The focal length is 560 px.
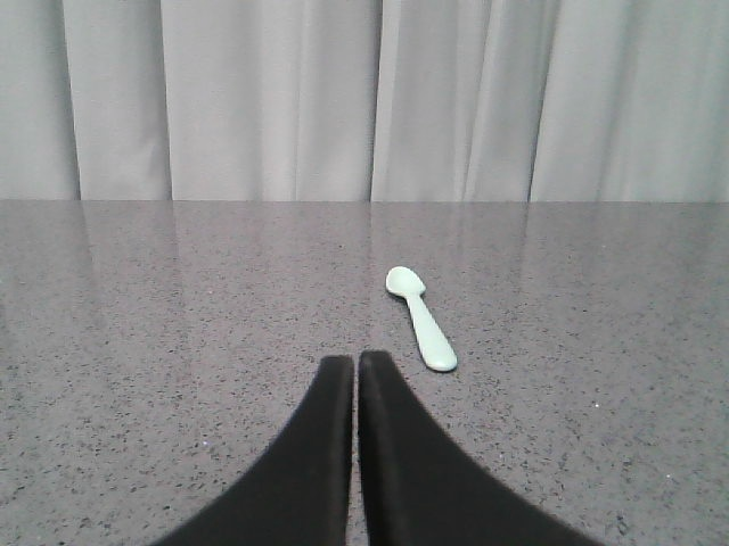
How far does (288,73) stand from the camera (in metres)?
0.741

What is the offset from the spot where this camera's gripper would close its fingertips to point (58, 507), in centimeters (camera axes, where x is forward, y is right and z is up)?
(13.6, -13.2, -8.6)

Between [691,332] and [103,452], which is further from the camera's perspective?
[691,332]

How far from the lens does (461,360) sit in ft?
1.265

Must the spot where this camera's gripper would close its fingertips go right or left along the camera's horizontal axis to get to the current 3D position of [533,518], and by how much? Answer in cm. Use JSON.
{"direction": "right", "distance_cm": 2.0}

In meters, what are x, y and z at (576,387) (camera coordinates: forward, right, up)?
(0.357, 0.141, -0.086)

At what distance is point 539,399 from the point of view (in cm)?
34.4

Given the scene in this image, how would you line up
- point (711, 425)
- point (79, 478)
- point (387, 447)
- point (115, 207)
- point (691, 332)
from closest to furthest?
point (387, 447) < point (79, 478) < point (711, 425) < point (691, 332) < point (115, 207)

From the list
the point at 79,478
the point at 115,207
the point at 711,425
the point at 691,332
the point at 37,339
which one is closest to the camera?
the point at 79,478

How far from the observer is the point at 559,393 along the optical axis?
351 mm

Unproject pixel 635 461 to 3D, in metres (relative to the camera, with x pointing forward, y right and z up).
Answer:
(0.294, 0.146, -0.109)

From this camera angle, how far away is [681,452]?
0.300m

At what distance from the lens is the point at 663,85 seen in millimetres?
789

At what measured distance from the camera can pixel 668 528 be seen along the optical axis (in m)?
0.251

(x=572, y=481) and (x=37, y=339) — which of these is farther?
(x=37, y=339)

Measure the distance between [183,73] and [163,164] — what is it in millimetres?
123

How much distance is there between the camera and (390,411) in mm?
91

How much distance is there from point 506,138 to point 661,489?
57.9 centimetres

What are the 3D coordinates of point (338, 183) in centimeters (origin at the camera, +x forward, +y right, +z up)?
(79.0, -1.8, 9.3)

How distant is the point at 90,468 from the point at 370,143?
577 millimetres

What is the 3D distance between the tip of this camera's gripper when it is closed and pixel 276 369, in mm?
258

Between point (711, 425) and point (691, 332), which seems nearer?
point (711, 425)

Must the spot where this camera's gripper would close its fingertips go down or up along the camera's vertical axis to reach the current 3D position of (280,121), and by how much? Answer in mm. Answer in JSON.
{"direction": "up", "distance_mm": 205}

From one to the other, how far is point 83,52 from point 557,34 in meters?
0.603

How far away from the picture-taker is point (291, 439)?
8.3cm

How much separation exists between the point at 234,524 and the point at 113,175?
0.771m

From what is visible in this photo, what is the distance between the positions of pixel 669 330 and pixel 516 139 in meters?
0.414
